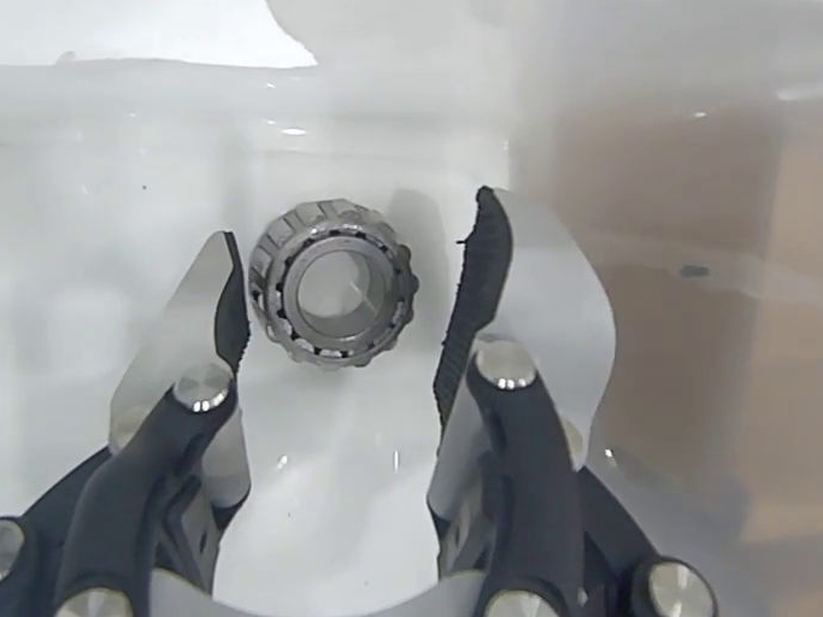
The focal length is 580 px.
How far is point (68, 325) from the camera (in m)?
0.14
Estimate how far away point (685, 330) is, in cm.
9.6
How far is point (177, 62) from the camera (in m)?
0.13
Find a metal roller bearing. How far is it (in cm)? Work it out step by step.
Pixel: (330, 272)
Edge pixels: (265, 329), (398, 238)
Size in the image = √((398 - 265)² + (329 - 238)²) = 161 px
True size ≈ 3.5 cm
Distance = focal length × true size / size in the image = 580 × 3.5 / 161 = 12.6 cm
